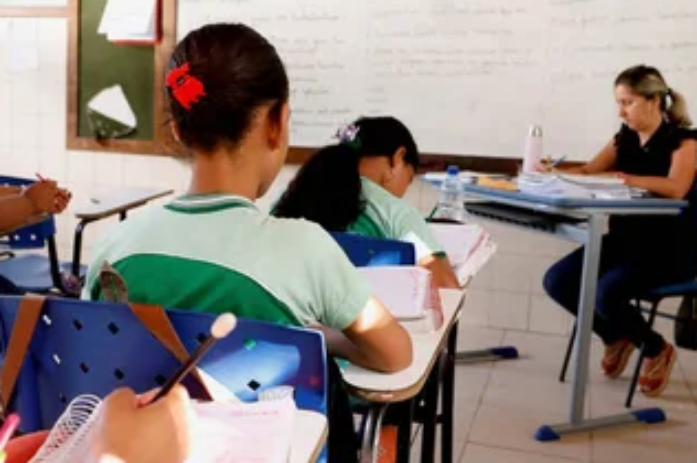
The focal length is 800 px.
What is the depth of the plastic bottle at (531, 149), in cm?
333.4
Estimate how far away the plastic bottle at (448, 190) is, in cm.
326.2
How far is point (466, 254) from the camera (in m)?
2.194
